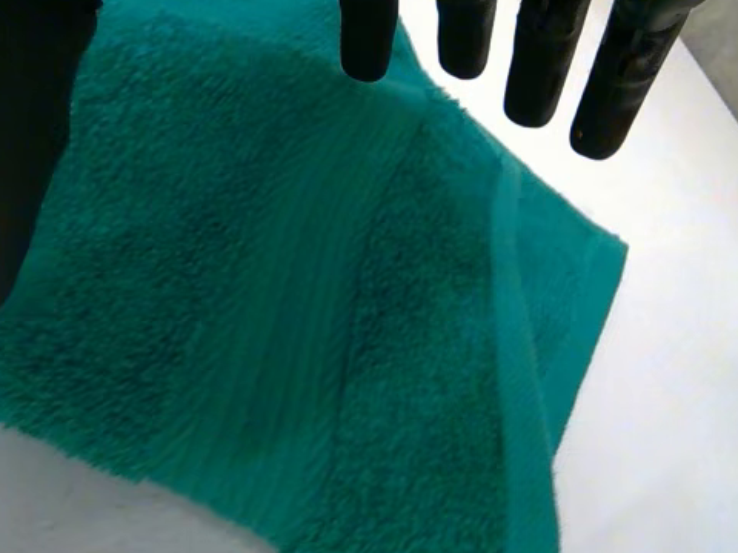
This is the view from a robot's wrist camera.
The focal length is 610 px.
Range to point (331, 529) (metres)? Looks like 0.148 m.
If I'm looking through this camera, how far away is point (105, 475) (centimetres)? It's about 13.2 cm away.
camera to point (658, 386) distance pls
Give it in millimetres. 271 mm, roughly.
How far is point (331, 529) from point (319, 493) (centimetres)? Best guess: 0.9 cm.
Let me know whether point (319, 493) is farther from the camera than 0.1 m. yes
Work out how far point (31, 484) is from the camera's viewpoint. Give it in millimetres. Point (31, 484) sits about 123 mm away.
